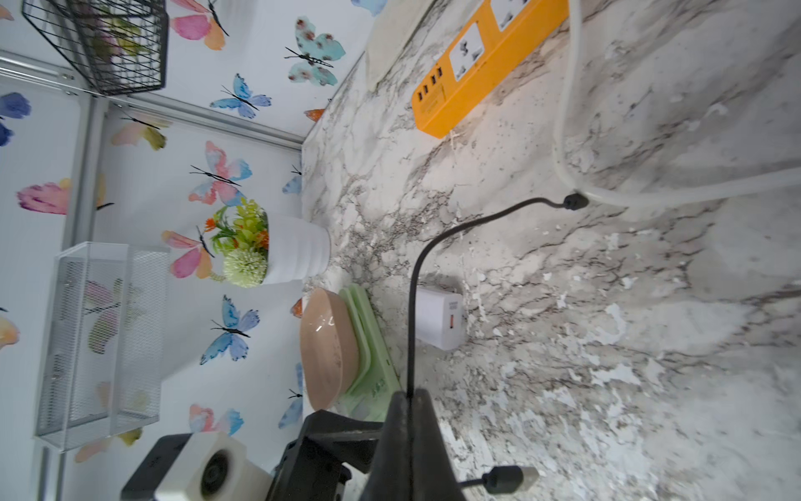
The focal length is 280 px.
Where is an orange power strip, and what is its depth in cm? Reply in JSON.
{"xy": [507, 28], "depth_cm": 21.9}
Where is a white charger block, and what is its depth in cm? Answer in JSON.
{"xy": [438, 310], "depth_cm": 26.8}
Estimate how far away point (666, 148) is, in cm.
16.6
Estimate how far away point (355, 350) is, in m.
0.358
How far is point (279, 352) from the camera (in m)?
0.697
